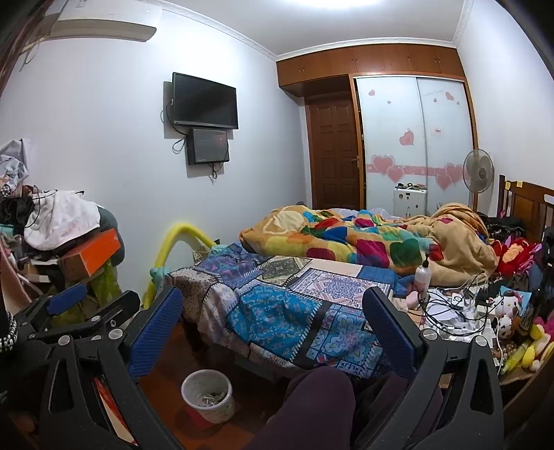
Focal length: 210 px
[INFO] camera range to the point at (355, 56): 1.834 m
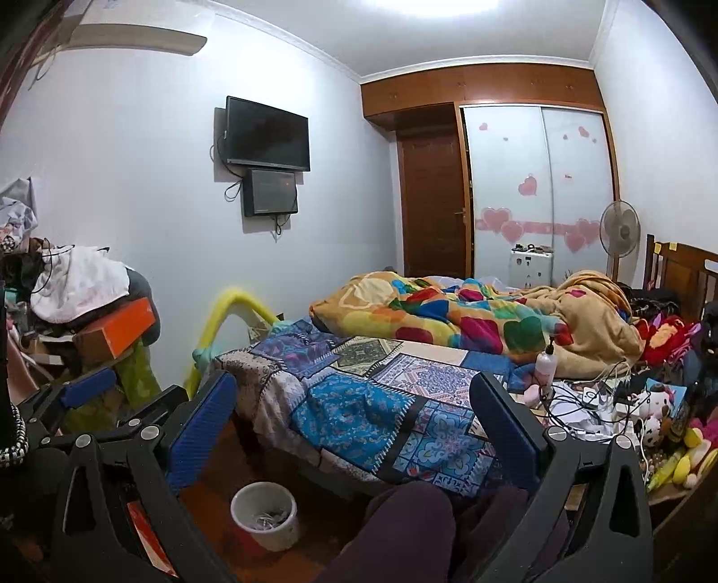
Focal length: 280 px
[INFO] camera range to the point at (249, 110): 1.288 m
